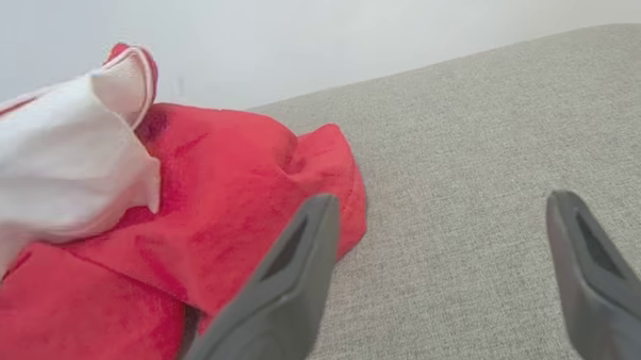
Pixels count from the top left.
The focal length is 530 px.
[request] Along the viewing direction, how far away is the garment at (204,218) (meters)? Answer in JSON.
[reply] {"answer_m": 0.221}
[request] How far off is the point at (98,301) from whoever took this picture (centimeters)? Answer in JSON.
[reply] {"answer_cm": 22.6}
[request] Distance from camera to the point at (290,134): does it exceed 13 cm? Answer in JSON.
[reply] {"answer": true}
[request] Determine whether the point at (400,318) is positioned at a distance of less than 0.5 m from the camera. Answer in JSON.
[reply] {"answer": true}
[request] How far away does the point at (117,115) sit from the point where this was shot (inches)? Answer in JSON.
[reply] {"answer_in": 9.0}
